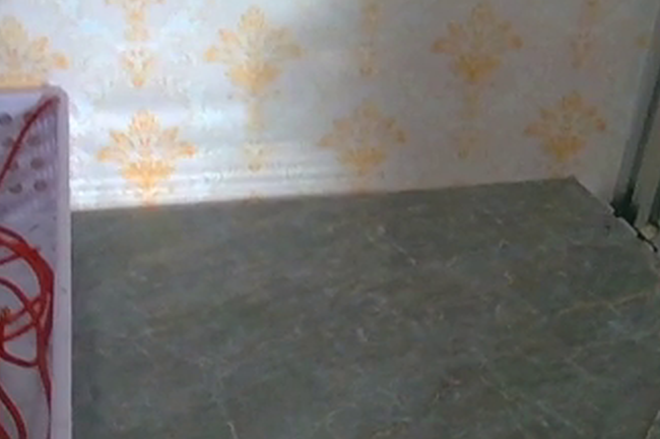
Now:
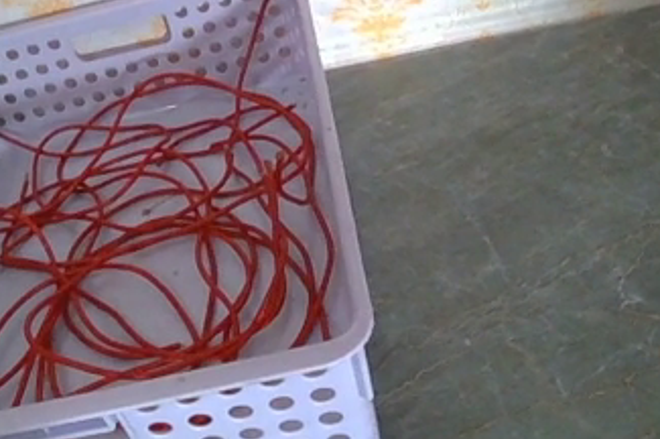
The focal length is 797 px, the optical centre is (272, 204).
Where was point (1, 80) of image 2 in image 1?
out of view
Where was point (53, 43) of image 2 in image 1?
out of view
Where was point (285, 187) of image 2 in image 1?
[8, 346]
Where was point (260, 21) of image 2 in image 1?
[17, 149]
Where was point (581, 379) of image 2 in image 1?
out of view
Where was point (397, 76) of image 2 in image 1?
[159, 227]
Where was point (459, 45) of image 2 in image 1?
[227, 203]
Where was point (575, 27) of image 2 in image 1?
[341, 201]
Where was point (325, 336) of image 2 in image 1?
out of view
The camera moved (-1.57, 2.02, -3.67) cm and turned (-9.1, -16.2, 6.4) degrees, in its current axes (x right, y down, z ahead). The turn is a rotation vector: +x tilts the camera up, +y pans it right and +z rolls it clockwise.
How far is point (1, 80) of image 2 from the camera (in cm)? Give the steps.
Same point in image 1: out of view, so can't triangulate
Estimated depth: about 54.5 cm
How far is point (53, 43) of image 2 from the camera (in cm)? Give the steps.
Same point in image 1: out of view, so can't triangulate
Estimated depth: about 53.4 cm
